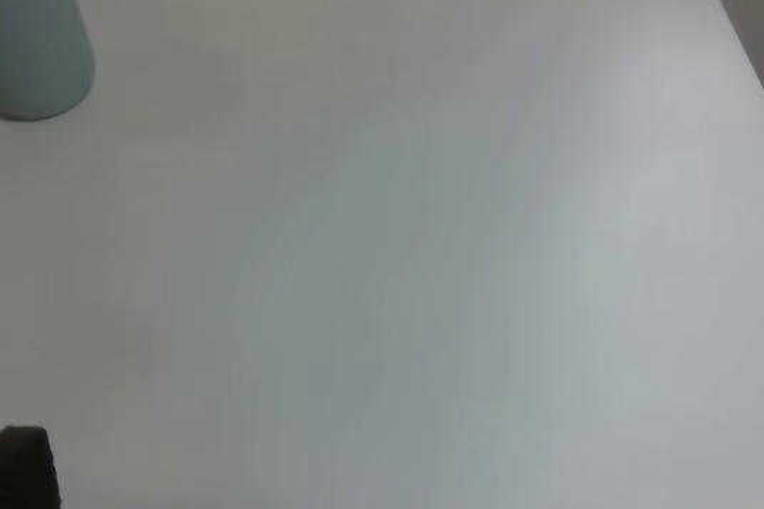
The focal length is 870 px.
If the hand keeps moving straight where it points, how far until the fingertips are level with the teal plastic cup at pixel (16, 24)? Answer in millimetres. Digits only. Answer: 314
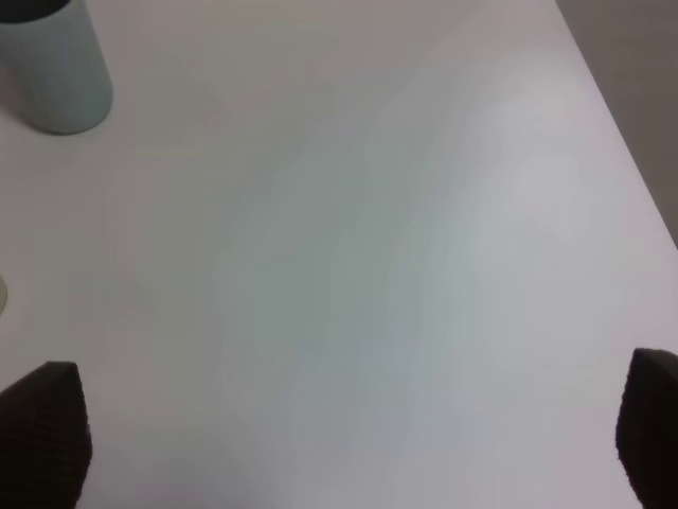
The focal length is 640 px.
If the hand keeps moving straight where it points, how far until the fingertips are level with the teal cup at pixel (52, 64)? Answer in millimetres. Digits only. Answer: 335
